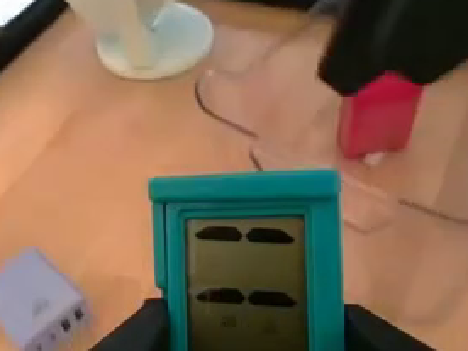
In a frame centered on the teal-blue little clock with image x pointing right, is the x coordinate of the small white plug-in charger block at <31, 299> positive or negative?
Options: negative | positive
negative
Someone ordered these by distance from the lens, farthest first: the small white plug-in charger block at <31, 299>, then the teal-blue little clock. Is that correct or wrong?
Options: correct | wrong
correct
If the camera pans left, will the small white plug-in charger block at <31, 299> drift toward the middle of the frame?
Options: yes | no
yes
Suppose you list the objects from nearest to farthest relative to the camera. Is the teal-blue little clock listed later than the small white plug-in charger block at <31, 299>?
Options: no | yes
no
